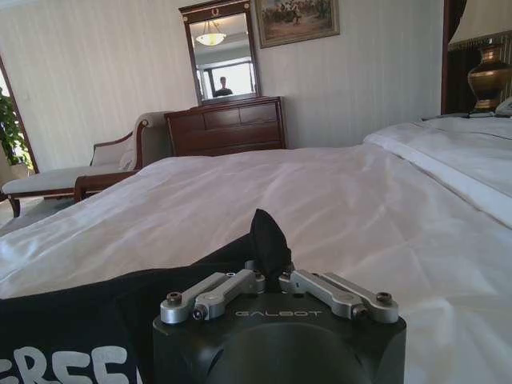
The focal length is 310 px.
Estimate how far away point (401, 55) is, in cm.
300.6
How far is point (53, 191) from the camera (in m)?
3.162
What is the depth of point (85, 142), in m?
3.801
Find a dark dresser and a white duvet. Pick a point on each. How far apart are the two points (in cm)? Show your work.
Dark dresser: pixel (234, 127), depth: about 299.8 cm
White duvet: pixel (360, 214), depth: about 59.4 cm
Gap in the image plane: about 77.5 cm
Depth gap = 299.8 - 59.4 = 240.4 cm
Total distance = sqrt(gap in the image plane^2 + depth gap^2) = sqrt(77.5^2 + 240.4^2) = 252.6 cm
